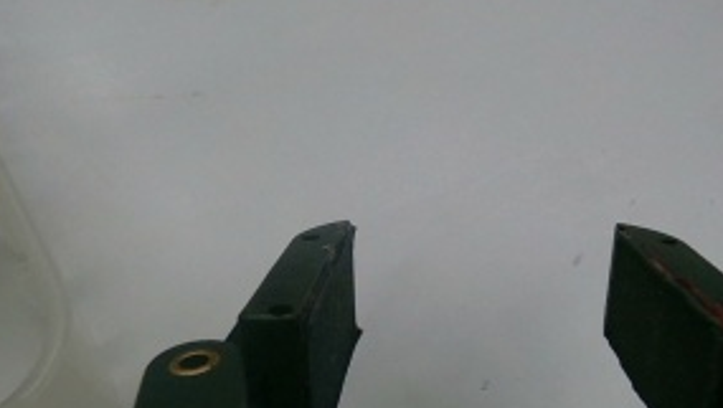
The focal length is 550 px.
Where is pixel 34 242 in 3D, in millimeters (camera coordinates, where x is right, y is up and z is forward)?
(-95, -12, 174)

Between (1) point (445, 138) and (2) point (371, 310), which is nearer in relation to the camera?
(2) point (371, 310)

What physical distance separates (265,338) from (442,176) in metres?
0.13

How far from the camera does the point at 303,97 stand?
222 mm

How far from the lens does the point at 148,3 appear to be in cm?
26.8

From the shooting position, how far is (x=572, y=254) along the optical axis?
16.7 centimetres

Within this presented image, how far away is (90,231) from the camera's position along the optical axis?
0.580ft

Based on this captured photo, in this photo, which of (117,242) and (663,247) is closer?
(663,247)

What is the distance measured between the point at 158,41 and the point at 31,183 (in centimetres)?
8.6

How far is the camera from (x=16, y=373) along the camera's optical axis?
0.478 feet

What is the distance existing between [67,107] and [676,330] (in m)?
0.22

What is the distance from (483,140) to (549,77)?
0.05 m

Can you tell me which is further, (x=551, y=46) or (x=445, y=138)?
(x=551, y=46)

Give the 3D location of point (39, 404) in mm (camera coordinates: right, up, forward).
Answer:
(-78, -49, 141)

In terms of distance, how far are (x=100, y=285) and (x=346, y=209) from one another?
0.243 feet

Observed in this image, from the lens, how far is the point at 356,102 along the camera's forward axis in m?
0.22

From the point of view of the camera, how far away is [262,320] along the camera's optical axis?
0.241 feet

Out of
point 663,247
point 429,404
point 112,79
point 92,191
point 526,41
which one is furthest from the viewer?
point 526,41

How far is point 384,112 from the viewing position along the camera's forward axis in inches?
8.45

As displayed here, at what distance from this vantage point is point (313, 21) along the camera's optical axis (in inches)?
10.19

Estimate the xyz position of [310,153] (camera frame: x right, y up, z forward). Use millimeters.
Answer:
(-17, 18, 200)

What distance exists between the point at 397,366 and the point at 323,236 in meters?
0.06

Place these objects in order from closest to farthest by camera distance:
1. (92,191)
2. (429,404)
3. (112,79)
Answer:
(429,404)
(92,191)
(112,79)
